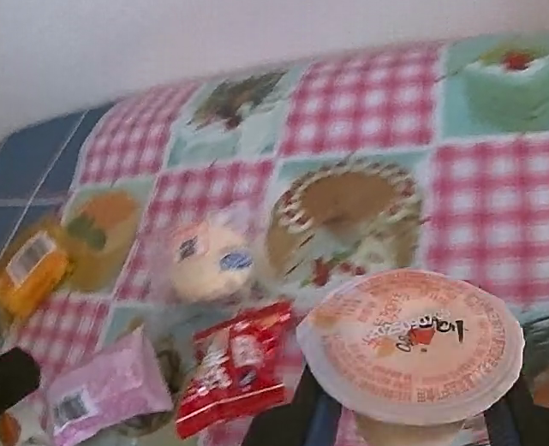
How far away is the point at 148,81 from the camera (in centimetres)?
58.3

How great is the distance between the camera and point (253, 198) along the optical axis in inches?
15.58

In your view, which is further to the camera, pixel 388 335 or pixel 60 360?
pixel 60 360

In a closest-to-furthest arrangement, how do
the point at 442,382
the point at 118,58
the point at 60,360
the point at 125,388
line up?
the point at 442,382 → the point at 125,388 → the point at 60,360 → the point at 118,58

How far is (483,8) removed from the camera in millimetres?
385

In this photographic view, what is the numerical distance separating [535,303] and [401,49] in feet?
0.847

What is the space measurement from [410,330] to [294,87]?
0.357 m

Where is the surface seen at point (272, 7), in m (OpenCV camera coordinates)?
(-0.009, -0.196, 0.458)

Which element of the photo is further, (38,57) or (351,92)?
(38,57)

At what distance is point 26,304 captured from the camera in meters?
0.431

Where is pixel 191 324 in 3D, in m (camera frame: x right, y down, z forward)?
(-0.058, 0.068, 0.355)

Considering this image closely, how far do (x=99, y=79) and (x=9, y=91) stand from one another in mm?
188

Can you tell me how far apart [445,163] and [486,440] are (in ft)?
0.603

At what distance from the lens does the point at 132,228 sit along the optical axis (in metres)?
0.445

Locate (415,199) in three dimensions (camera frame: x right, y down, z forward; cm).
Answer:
(9.1, -1.5, 33.2)

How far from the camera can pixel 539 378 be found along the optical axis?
232mm

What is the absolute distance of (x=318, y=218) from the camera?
0.358 metres

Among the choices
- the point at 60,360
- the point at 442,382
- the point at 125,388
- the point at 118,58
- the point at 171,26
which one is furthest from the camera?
the point at 118,58

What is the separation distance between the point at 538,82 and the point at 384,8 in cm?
15.4

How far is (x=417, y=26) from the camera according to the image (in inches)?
16.56

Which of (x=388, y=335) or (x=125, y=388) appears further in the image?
(x=125, y=388)

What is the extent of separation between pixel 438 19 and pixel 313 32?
0.116 metres

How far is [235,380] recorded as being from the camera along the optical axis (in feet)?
0.884
